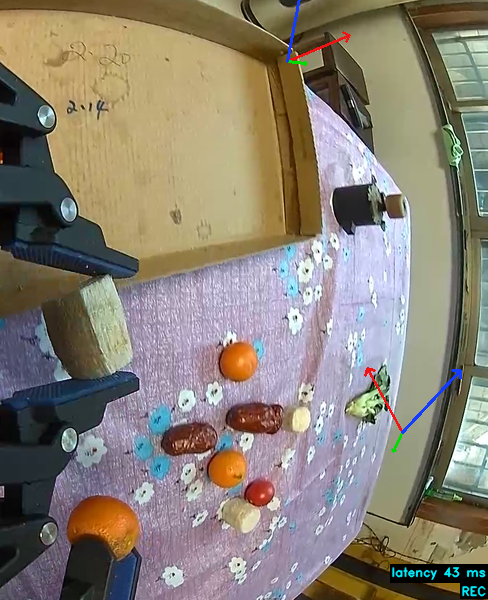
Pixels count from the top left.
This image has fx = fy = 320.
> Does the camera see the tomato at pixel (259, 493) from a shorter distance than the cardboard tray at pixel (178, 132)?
no
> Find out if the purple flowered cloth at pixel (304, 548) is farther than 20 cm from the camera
yes
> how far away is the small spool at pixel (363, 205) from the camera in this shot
38.0 cm
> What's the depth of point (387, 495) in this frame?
122.2 cm
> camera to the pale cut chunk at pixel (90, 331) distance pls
9.4 cm
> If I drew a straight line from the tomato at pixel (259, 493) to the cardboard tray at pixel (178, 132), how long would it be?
34.3 cm
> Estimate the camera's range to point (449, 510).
99.8 cm
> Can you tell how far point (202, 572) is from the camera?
26.4 cm
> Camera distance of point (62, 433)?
6.8 cm
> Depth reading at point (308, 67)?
125.4 cm
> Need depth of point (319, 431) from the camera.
40.9 cm
